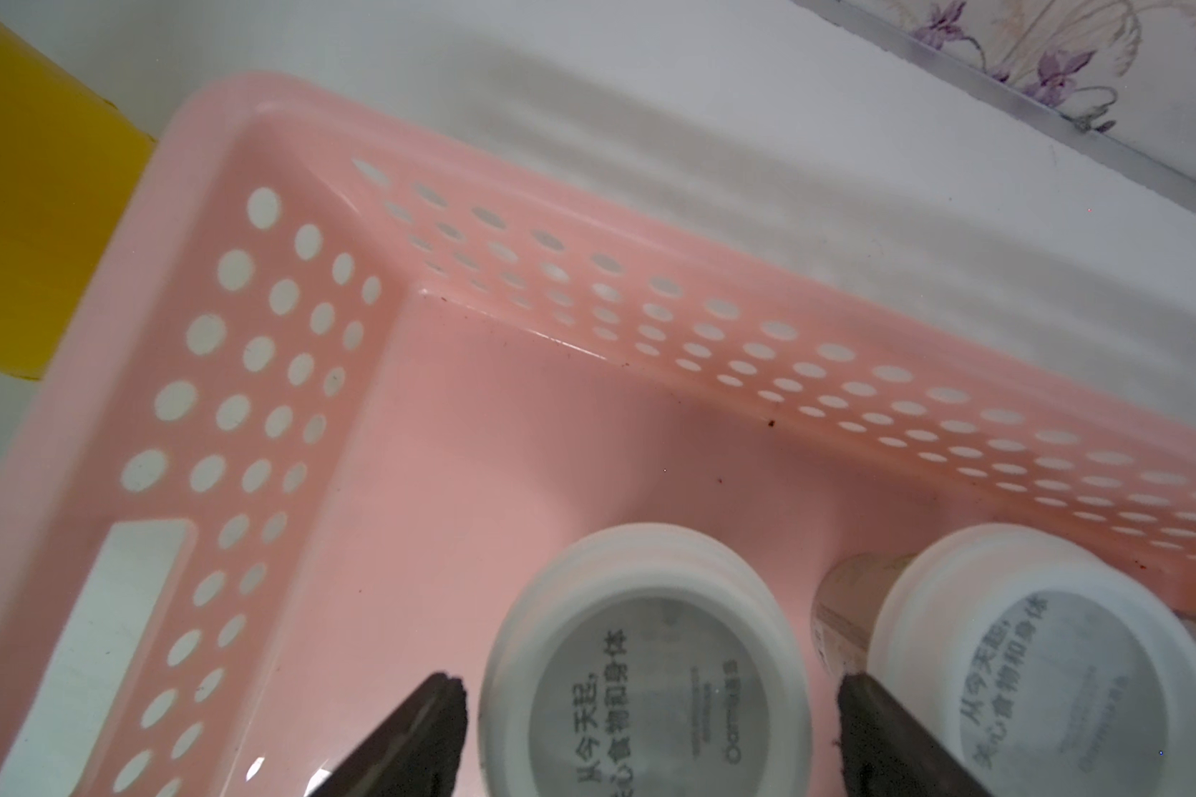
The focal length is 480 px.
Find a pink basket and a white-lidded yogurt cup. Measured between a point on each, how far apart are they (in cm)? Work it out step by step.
Pink basket: at (262, 357), depth ≈ 12.7 cm
White-lidded yogurt cup: at (641, 714), depth ≈ 9.0 cm
Difference in the image plane ≈ 12.0 cm
Depth difference = 12.7 - 9.0 = 3.7 cm
Straight-line distance = √(difference in the image plane² + depth difference²) = √(12.0² + 3.7²) = 12.6 cm
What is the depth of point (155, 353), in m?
0.10
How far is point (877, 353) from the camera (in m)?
0.11
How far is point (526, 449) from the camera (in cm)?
17.4
